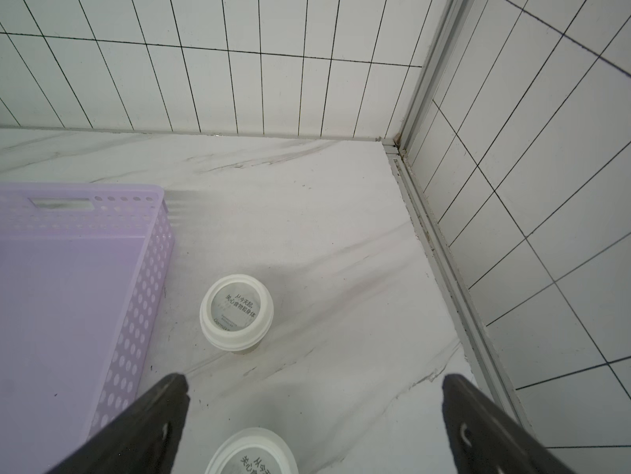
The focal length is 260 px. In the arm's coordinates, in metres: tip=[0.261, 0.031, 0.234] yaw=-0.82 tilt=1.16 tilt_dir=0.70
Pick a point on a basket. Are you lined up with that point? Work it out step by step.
Basket: pixel (58, 254)
Spot straight below the gripper: (289, 443)
Error right in the image ≈ -0.318 m
Error up in the image ≈ 0.182 m
Image right, in the arm's axes = (cos(yaw), sin(yaw)) = (cos(-0.82), sin(-0.82)) = (0.682, -0.731)
Image up, in the arm's axes = (-sin(yaw), cos(yaw)) = (0.731, 0.682)
Move = error right × image right + error up × image up = -0.318 × (0.682, -0.731) + 0.182 × (0.731, 0.682) = (-0.084, 0.357) m
Target = tip + move = (0.261, 0.031) + (-0.084, 0.357) = (0.177, 0.388) m
Length of the move = √((-0.084)² + 0.357²) = 0.367 m
Lined up (within 0.02 m)? 0.367 ≥ 0.02, so no
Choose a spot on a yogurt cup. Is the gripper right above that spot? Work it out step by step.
Yogurt cup: pixel (236, 310)
Spot straight below the gripper: (289, 443)
Error right in the image ≈ -0.063 m
Error up in the image ≈ 0.097 m
Image right, in the arm's axes = (cos(yaw), sin(yaw)) = (cos(-0.82), sin(-0.82)) = (0.682, -0.731)
Image up, in the arm's axes = (-sin(yaw), cos(yaw)) = (0.731, 0.682)
Move = error right × image right + error up × image up = -0.063 × (0.682, -0.731) + 0.097 × (0.731, 0.682) = (0.028, 0.112) m
Target = tip + move = (0.261, 0.031) + (0.028, 0.112) = (0.289, 0.143) m
Length of the move = √(0.028² + 0.112²) = 0.115 m
Lined up (within 0.02 m)? 0.115 ≥ 0.02, so no
